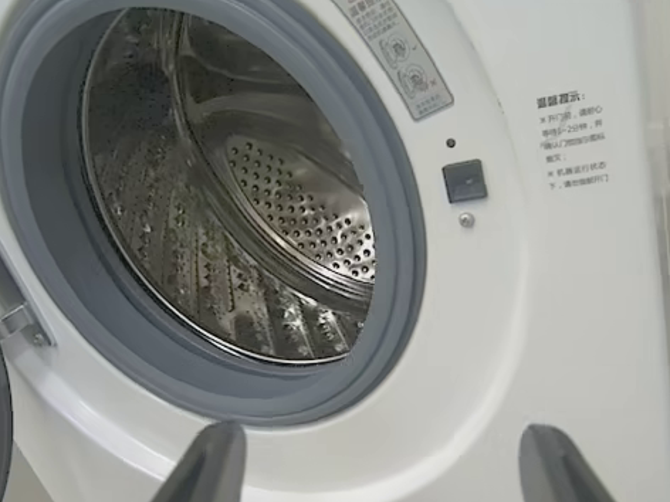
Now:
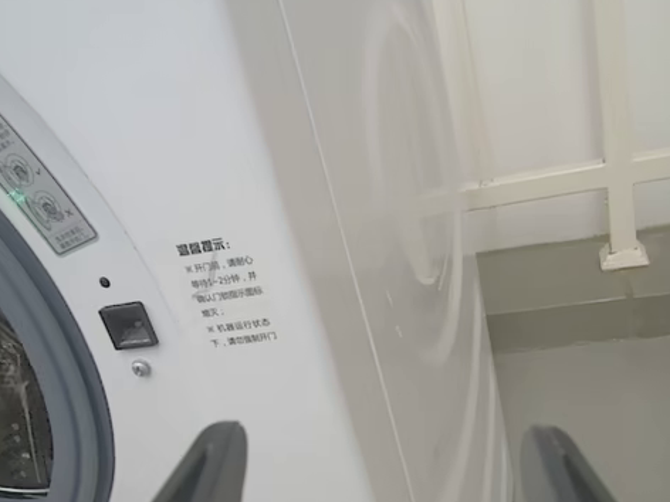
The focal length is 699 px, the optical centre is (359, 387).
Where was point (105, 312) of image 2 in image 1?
[447, 170]
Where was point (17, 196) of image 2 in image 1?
[391, 70]
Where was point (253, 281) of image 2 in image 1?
[598, 128]
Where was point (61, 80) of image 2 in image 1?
out of view
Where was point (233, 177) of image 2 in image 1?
[599, 37]
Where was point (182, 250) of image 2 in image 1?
[541, 102]
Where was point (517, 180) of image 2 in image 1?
out of view
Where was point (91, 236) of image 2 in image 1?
[448, 101]
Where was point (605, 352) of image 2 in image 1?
out of view
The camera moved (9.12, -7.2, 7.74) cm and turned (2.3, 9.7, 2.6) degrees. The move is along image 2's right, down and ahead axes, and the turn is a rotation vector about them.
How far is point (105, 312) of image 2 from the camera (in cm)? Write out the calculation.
In image 1: (447, 170)
Lens distortion: small
With the camera's turn undone = (447, 170) rotated by (-2.3, -9.7, -2.6) degrees = (319, 201)
Shift in x = 319 - 105 = 214 px
Pixels from centre = 319 - 359 = -40 px
Depth = (focal length * move right - pixels from centre * move ahead) / shift = (699 * 9.12 - (-40) * 7.74) / 214 = (6374.88 - (-309.6)) / 214 = 6684.48 / 214 = 31.2 cm
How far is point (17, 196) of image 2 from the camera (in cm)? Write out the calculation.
In image 1: (391, 70)
Lens distortion: small
With the camera's turn undone = (391, 70) rotated by (-2.3, -9.7, -2.6) degrees = (259, 102)
Shift in x = 259 - 17 = 242 px
Pixels from centre = 259 - 359 = -100 px
Depth = (focal length * move right - pixels from centre * move ahead) / shift = (699 * 9.12 - (-100) * 7.74) / 242 = (6374.88 - (-774)) / 242 = 7148.88 / 242 = 29.5 cm
